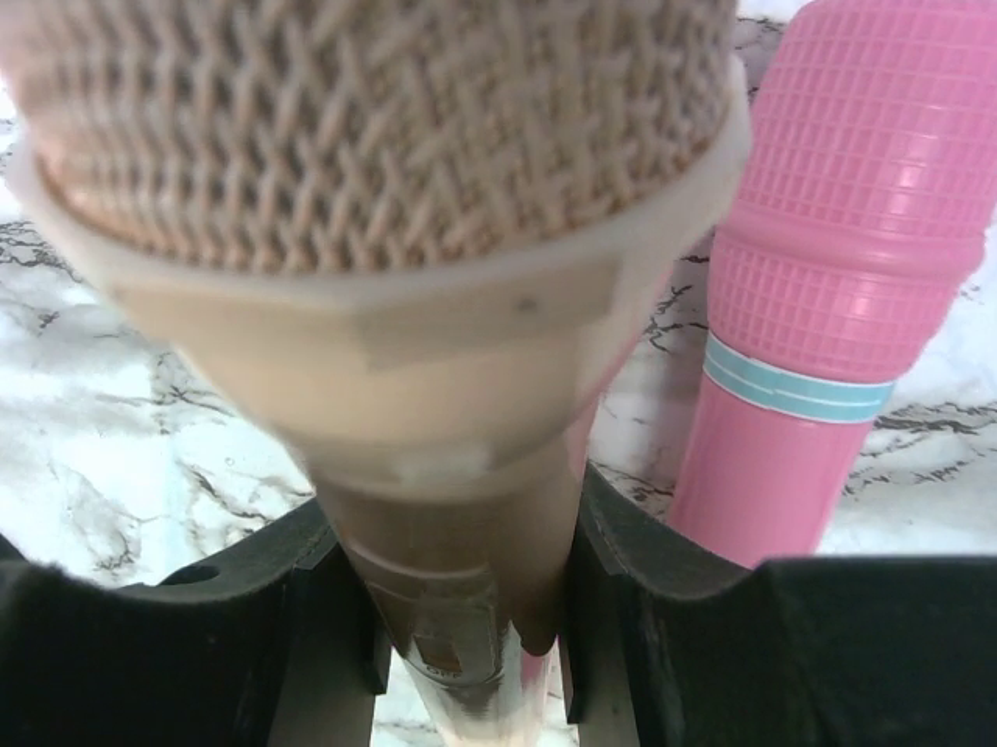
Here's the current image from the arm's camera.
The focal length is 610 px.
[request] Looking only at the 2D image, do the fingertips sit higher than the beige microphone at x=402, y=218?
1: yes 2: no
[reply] 2
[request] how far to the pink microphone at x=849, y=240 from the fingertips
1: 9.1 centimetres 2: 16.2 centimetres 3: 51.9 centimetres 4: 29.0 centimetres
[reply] 1
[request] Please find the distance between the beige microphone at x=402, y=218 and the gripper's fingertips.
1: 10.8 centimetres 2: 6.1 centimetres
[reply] 1
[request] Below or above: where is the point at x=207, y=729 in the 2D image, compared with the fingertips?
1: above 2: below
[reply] 2
